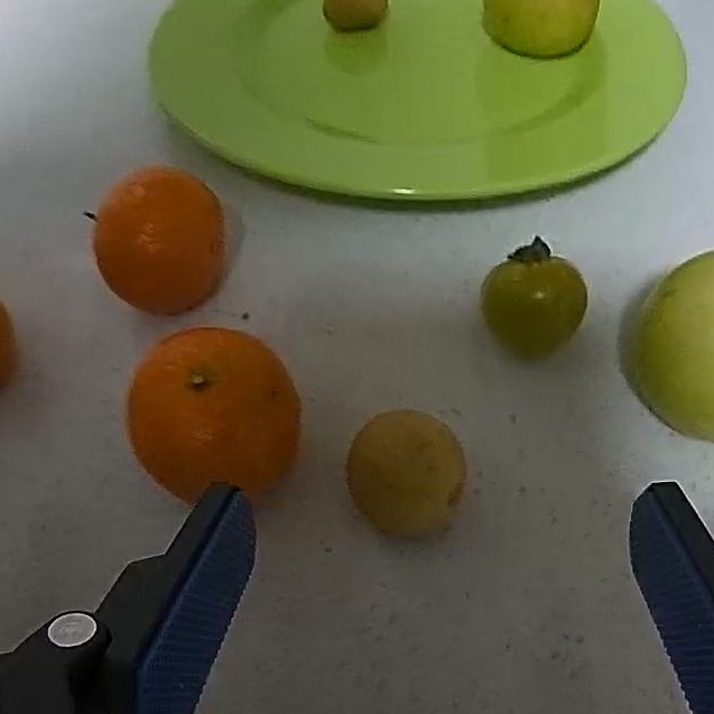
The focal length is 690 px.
- Say the yellow-green tomato at [535, 295] is blown leftward. Does it drift toward the edge or the middle of the image?
(A) the middle
(B) the edge
- (A) the middle
- If this photo were printed on thin paper and viewed from the back against a light, which side would the yellow-green tomato at [535, 295] be on, right or left?
(A) right
(B) left
- (B) left
